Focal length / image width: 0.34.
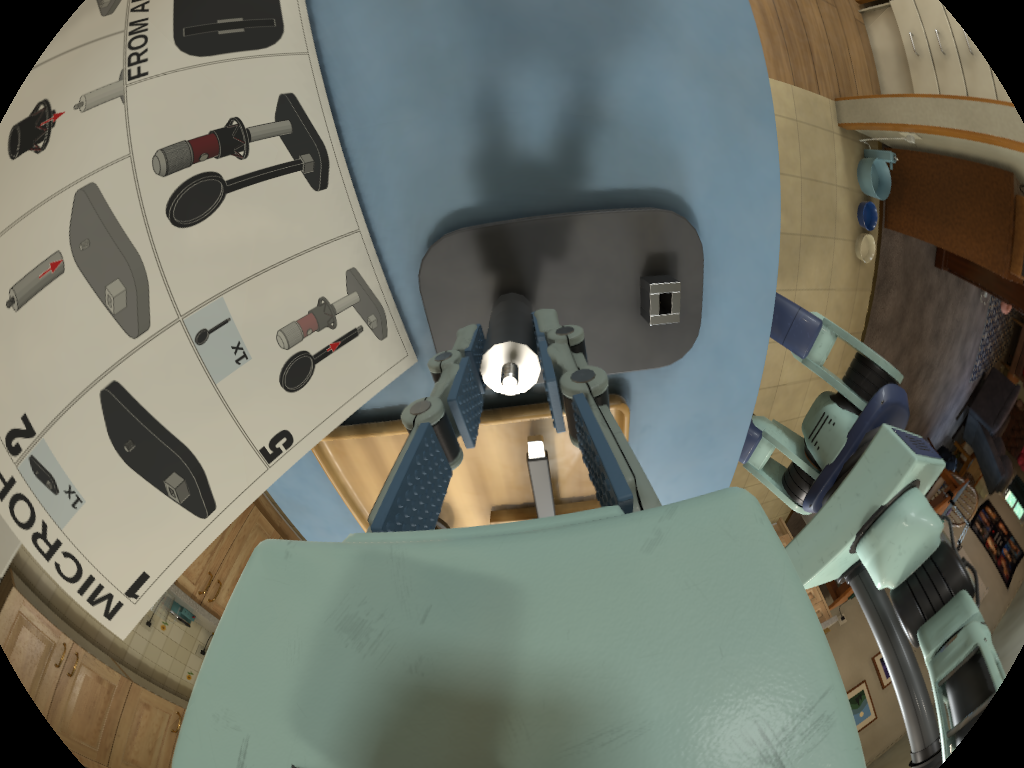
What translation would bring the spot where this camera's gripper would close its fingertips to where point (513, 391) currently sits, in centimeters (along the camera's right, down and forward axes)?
(0.2, 1.8, -0.5)

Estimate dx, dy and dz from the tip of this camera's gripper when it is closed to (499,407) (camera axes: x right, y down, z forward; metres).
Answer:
(-0.010, 0.034, 0.122)

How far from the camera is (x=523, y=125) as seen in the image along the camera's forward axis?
0.181 meters

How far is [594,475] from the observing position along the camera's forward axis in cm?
9.0

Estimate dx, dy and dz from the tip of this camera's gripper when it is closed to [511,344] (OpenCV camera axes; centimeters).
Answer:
(0.1, -0.3, -1.8)

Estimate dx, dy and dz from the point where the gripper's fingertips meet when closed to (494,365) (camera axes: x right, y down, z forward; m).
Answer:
(-0.007, 0.006, -0.012)

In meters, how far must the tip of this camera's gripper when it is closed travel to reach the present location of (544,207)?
0.113

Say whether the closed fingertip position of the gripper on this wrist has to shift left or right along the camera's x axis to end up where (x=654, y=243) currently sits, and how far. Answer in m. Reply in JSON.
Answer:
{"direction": "right", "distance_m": 0.095}

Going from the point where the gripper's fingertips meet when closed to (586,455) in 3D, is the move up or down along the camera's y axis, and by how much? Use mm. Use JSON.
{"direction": "down", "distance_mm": 36}

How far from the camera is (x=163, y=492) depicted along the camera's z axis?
109 millimetres

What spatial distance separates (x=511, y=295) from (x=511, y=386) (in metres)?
0.086

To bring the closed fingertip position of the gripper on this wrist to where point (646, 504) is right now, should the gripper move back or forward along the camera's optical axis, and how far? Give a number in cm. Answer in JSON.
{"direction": "back", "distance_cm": 9.8}

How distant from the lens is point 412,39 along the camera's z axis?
143mm

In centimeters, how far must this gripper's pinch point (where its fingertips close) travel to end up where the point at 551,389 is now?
5.6

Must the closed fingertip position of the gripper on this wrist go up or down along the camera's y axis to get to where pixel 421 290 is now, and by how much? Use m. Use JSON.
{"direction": "up", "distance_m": 0.048}

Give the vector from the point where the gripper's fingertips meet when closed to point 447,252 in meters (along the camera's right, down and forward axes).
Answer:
(-0.041, -0.070, 0.039)

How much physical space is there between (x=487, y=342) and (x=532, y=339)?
22 mm

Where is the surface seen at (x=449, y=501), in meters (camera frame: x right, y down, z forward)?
(-0.066, 0.124, 0.347)

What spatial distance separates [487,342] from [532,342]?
2.2 cm

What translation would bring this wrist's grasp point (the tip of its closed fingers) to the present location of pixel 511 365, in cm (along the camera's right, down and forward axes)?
(0.1, 0.6, -1.6)
